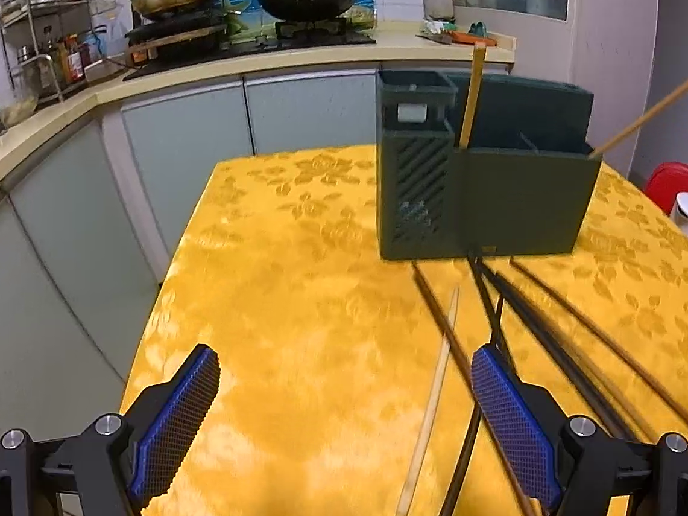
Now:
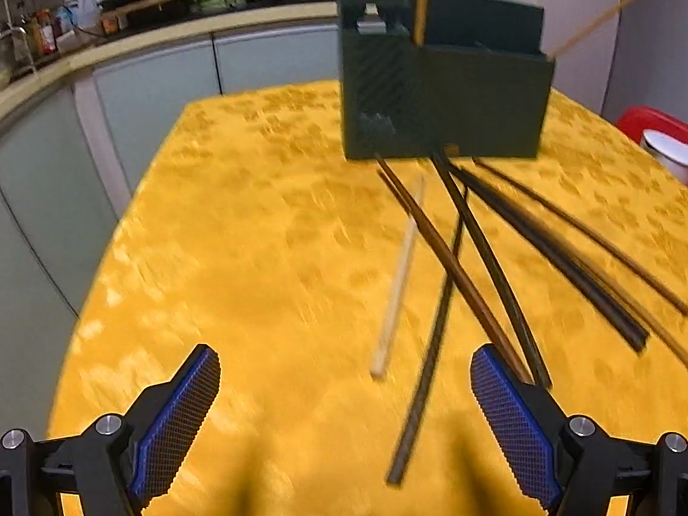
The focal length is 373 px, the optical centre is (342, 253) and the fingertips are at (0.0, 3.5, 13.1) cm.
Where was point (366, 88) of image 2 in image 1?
[407, 192]
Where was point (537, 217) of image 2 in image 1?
[567, 334]
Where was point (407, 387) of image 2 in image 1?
out of view
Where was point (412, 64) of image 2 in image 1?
[454, 167]
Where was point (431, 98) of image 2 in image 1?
[472, 202]
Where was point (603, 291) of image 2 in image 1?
[620, 419]
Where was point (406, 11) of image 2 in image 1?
[452, 109]
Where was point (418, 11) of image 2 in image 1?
[465, 116]
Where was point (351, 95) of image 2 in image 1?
[389, 198]
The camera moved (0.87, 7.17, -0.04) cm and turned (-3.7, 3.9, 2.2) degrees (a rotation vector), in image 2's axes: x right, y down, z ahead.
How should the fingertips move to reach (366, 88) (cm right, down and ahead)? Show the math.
Match in image 1: (407, 192)
Lens distortion: too large to triangulate
Depth ≈ 30.1 cm
Right of the camera ≈ 2.1 cm
Down from the camera ≈ -14.3 cm
Offset = (right, down, depth) - fingertips = (2.1, -14.3, 30.1) - (0.0, 3.5, 13.1) = (2.1, -17.8, 17.0) cm
Would closing now pinch that exact spot? no
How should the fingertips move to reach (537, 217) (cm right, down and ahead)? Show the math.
Match in image 1: (567, 334)
Lens distortion: too large to triangulate
Depth ≈ 27.9 cm
Right of the camera ≈ 16.3 cm
Down from the camera ≈ -3.0 cm
Offset = (right, down, depth) - fingertips = (16.3, -3.0, 27.9) - (0.0, 3.5, 13.1) = (16.3, -6.5, 14.8) cm
Would closing now pinch that exact spot? no
